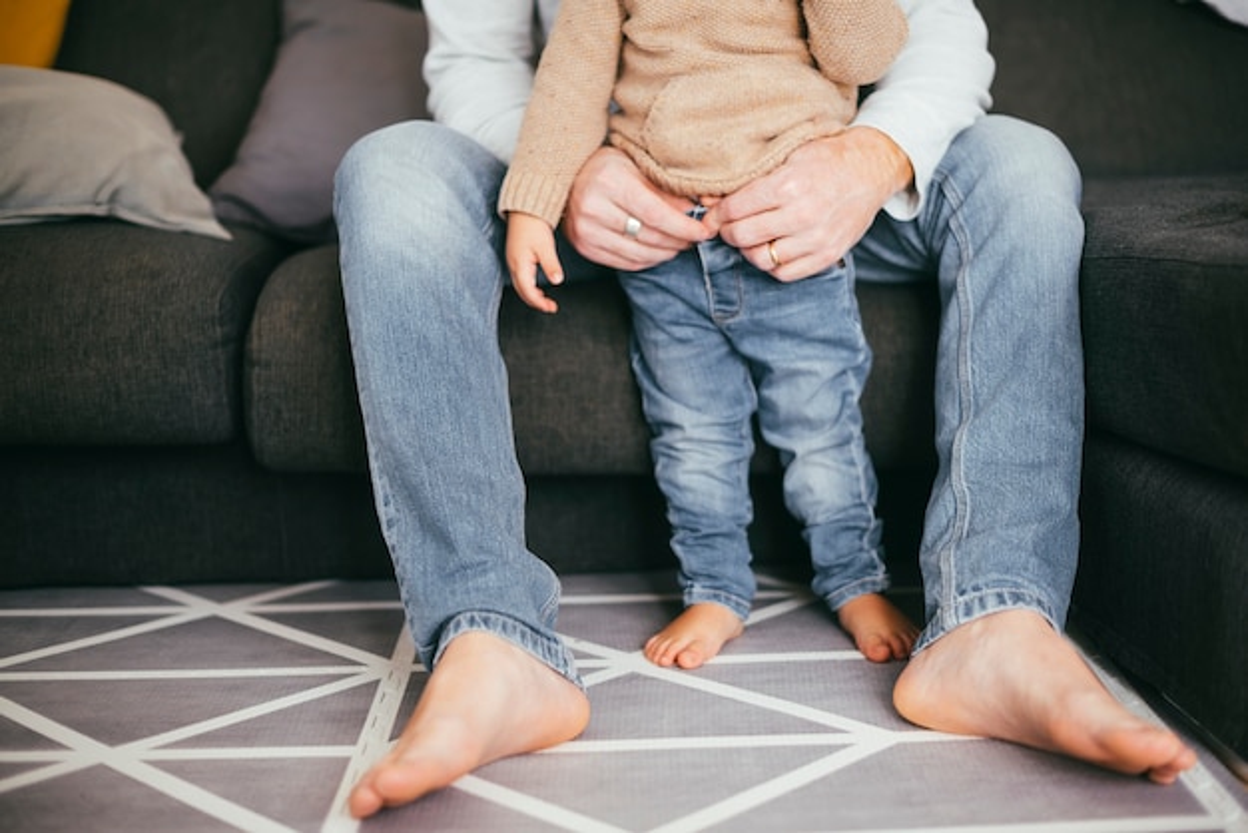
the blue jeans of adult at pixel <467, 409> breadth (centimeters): 47
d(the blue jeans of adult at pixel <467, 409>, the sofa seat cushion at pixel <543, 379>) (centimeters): 24
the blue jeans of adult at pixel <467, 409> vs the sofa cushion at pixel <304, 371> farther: sofa cushion
